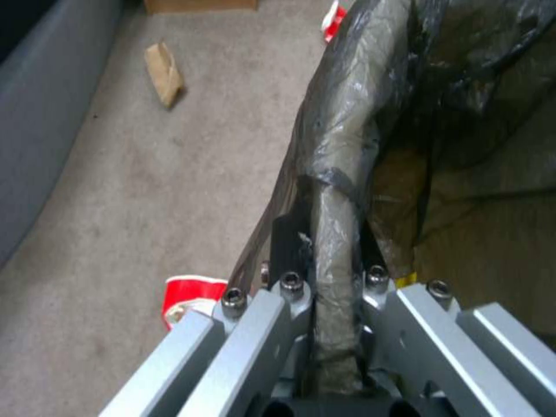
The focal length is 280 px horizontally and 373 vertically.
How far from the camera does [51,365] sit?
47.2cm

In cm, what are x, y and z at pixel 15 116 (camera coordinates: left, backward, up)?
(51.3, -55.0, 14.2)

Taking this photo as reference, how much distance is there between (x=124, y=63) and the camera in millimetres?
886

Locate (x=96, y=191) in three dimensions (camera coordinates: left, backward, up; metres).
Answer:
(0.419, -0.652, 0.036)

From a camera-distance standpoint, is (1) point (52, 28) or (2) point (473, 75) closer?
(2) point (473, 75)

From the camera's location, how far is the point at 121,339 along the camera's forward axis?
19.38 inches

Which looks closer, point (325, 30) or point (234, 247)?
point (234, 247)

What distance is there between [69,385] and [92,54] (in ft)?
2.229

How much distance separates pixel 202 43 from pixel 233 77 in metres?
0.186

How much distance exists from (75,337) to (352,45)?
1.895 ft

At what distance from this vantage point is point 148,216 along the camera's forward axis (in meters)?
0.611

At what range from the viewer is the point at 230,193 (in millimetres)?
630

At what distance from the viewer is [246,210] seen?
1.978 ft

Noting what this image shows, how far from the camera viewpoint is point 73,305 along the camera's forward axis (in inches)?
20.56

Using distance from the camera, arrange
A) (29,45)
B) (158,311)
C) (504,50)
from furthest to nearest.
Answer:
(29,45), (158,311), (504,50)

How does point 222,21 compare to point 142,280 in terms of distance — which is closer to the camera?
point 142,280

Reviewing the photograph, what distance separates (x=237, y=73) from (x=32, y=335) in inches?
26.23

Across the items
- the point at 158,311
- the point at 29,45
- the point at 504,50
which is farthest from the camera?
the point at 29,45

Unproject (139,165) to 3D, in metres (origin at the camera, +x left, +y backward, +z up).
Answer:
(0.335, -0.686, 0.085)

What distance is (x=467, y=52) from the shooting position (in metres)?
0.168

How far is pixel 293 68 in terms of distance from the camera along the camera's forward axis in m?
0.840

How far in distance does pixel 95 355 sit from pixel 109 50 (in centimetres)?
74.1

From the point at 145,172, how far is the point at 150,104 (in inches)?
7.73
